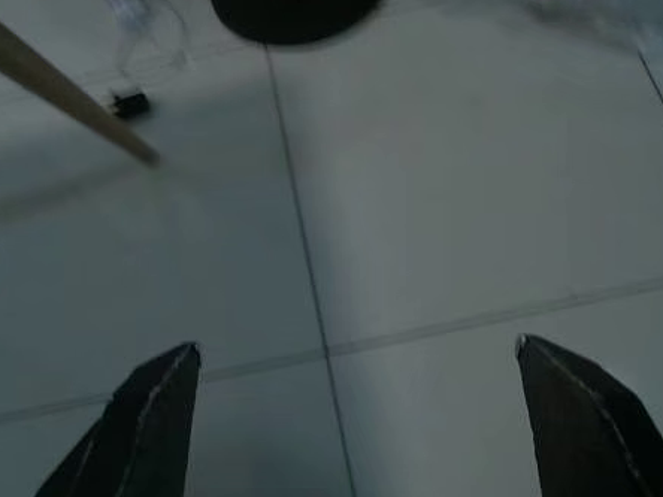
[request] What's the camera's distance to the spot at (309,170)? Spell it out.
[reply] nine hundred thirteen millimetres
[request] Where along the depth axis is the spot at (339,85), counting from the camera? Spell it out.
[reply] nine hundred sixty-six millimetres
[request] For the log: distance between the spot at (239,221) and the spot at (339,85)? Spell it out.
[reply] two hundred seventy-one millimetres
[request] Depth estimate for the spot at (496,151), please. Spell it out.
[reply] eight hundred ninety-eight millimetres
